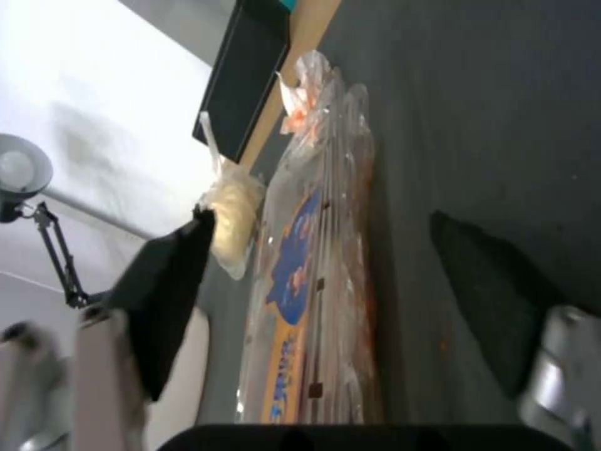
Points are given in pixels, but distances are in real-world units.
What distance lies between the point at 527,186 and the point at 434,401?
70 millimetres

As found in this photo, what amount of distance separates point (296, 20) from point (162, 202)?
609mm

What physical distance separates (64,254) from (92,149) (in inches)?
8.56

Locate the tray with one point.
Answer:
(313,250)

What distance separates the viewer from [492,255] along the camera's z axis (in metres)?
0.096

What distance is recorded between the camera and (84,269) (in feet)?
3.484

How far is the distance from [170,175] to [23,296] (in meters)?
0.704

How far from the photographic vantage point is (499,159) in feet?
0.406

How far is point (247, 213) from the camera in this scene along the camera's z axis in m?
0.336

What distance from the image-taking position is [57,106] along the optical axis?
2.360 ft

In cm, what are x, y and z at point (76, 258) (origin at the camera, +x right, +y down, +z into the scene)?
(-76.0, 8.4, 102.2)

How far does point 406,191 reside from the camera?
16.5 cm

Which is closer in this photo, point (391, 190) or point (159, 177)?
point (391, 190)

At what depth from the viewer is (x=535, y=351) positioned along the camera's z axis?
0.262ft

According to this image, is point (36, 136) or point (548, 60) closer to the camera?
point (548, 60)

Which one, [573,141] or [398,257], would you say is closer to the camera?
[573,141]

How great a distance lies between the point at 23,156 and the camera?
25.53 inches

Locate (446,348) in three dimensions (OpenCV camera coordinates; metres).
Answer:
(0.058, 0.037, 0.121)
